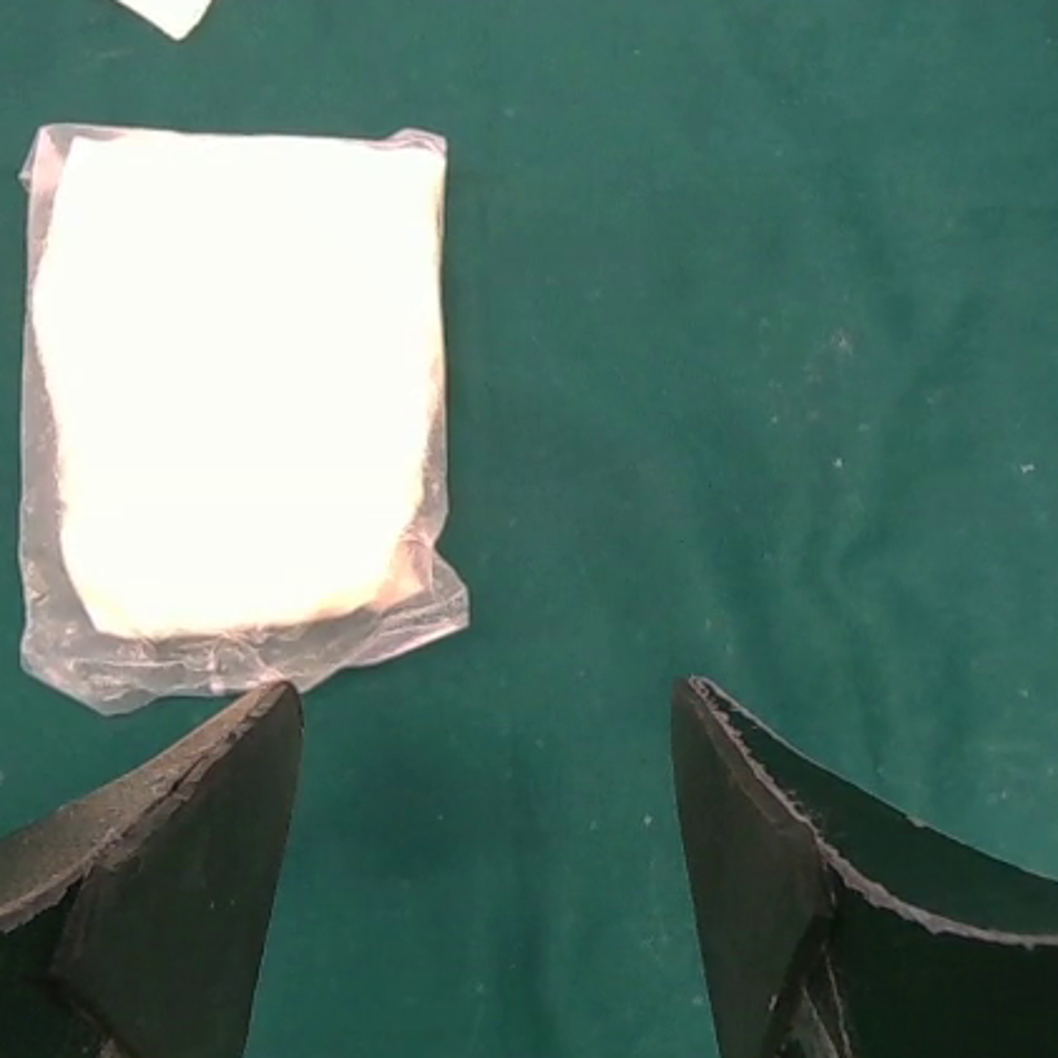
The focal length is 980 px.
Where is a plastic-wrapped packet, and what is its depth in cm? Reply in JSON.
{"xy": [237, 388], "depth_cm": 20.1}
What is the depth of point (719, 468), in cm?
23.9
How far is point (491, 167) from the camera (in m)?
0.24
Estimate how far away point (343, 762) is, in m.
0.21
